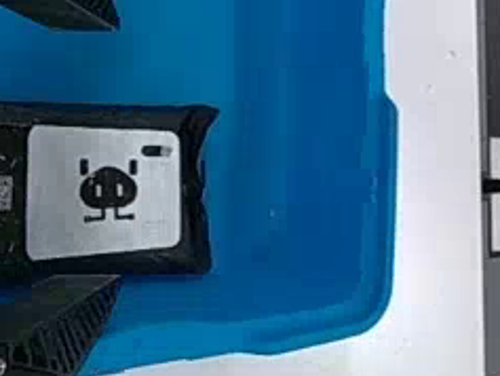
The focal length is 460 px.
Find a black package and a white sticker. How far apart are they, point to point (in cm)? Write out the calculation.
Black package: at (64, 184), depth ≈ 19.8 cm
White sticker: at (104, 172), depth ≈ 20.8 cm
Gap in the image plane ≈ 1.5 cm
Depth gap = 20.8 - 19.8 = 1.0 cm
Distance = √(gap in the image plane² + depth gap²) = √(1.5² + 1.0²) = 1.8 cm
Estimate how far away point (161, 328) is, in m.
0.179
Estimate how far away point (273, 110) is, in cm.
28.7
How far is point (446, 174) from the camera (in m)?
0.375
